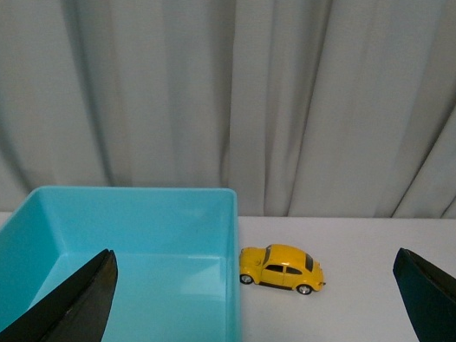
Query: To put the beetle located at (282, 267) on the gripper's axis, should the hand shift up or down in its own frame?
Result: Move down.
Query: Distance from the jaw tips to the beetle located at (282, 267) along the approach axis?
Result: 21.6 cm in the pointing direction.
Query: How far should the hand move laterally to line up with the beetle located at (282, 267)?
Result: Just about 6.4 cm right.
